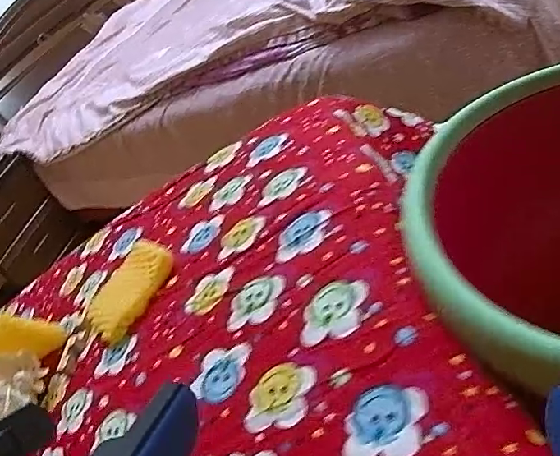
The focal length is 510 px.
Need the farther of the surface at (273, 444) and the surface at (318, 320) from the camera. The surface at (318, 320).
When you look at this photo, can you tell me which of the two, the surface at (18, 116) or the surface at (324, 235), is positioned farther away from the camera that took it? The surface at (18, 116).
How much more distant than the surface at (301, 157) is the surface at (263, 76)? 61.2 centimetres.
